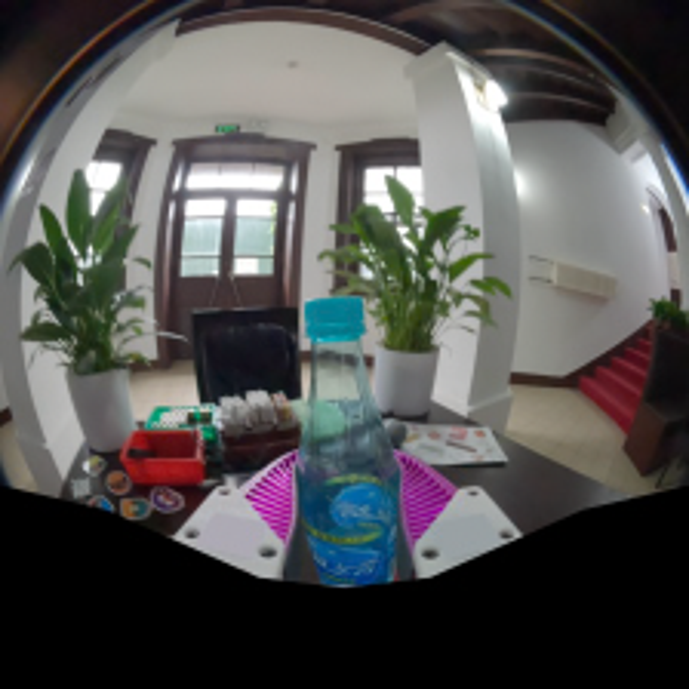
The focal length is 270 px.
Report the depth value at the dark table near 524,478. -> 34.7 centimeters
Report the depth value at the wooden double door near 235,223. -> 319.0 centimeters
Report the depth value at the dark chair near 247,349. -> 90.7 centimeters
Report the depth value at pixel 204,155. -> 264.1 centimeters
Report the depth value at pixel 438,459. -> 43.4 centimeters
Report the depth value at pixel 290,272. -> 324.0 centimeters
